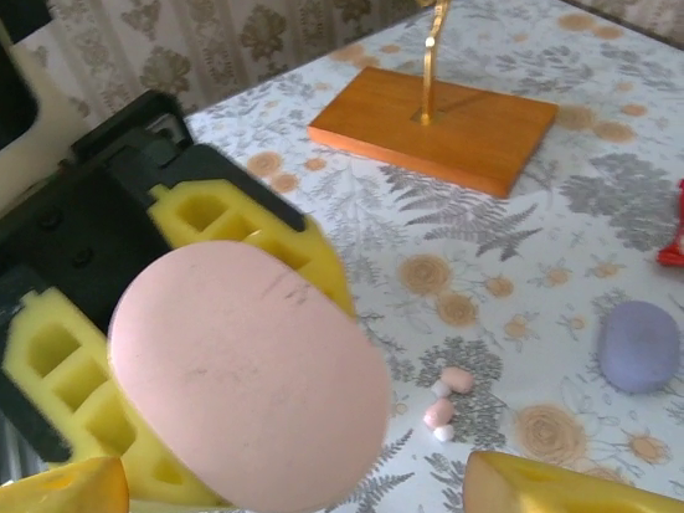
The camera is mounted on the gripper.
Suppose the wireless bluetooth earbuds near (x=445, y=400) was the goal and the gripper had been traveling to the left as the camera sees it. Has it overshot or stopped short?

Overshot.

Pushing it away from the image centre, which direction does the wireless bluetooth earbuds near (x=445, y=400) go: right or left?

Right.

